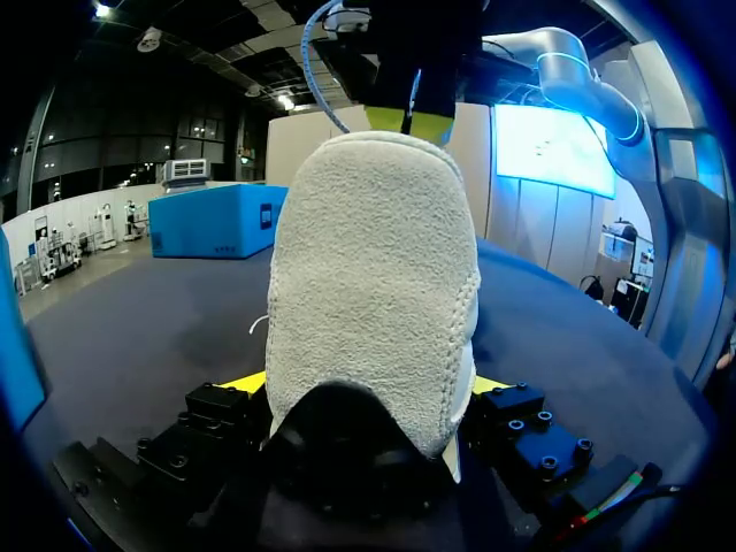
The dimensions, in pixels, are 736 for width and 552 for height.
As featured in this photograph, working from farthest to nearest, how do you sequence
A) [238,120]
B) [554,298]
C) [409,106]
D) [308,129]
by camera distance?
[238,120], [308,129], [554,298], [409,106]

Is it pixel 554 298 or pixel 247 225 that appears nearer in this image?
pixel 554 298

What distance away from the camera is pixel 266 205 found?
0.48 metres

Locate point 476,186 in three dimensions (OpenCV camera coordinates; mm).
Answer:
(993, -851, 1902)

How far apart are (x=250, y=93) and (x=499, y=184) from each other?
611.8cm

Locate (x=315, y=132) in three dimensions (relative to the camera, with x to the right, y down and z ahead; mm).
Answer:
(-541, -1606, 2230)

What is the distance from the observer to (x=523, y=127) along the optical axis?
134.3cm

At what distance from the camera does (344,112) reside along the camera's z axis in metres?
2.07

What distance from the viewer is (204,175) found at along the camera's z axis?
241.7 centimetres

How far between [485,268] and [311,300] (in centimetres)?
44.7

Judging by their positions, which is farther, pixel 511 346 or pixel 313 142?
pixel 313 142

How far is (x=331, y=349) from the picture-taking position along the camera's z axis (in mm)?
56

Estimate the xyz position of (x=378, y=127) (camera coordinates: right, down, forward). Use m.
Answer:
(0.007, -0.080, 0.107)

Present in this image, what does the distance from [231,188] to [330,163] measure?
412mm

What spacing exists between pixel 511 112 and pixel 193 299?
2.30 metres

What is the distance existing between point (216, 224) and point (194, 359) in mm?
338

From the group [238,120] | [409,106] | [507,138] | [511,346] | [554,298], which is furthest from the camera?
[238,120]

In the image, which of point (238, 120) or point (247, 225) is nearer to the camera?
point (247, 225)

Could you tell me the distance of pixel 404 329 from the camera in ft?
0.18

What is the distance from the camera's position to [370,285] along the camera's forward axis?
0.186ft

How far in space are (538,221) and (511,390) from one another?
8.282ft

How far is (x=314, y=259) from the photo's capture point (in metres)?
0.06

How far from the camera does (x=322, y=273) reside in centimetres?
5.8
